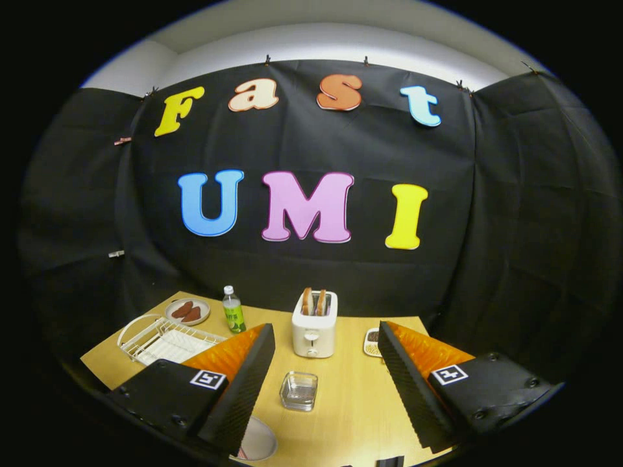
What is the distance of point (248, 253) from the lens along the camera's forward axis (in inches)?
34.29

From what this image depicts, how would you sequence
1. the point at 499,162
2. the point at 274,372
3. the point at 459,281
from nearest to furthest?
the point at 274,372
the point at 499,162
the point at 459,281

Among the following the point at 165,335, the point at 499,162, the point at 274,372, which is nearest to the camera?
the point at 274,372

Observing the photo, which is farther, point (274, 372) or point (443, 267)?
point (443, 267)

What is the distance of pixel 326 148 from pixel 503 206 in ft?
2.663

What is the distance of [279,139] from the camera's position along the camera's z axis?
0.768 metres

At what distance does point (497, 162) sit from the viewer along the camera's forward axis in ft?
2.046

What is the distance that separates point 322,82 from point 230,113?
0.430 metres

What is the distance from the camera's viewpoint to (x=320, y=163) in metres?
0.782

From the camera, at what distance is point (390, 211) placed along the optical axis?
2.653ft

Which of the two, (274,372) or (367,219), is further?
(367,219)

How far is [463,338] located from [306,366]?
83.4 cm

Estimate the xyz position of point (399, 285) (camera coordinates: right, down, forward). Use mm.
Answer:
(393, 268, 871)

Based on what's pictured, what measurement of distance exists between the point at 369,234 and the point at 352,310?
0.407 metres

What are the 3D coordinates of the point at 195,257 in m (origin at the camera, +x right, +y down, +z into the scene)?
(-0.552, 0.121, 0.893)

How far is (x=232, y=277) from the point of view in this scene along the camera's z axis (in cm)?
89.9

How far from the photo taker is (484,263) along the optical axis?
722 mm

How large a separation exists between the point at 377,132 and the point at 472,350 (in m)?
1.263

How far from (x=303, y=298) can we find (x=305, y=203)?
0.408m

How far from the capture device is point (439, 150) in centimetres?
74.1

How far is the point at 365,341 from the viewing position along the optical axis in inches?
23.50

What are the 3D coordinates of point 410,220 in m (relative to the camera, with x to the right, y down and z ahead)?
(0.408, -0.064, 0.814)
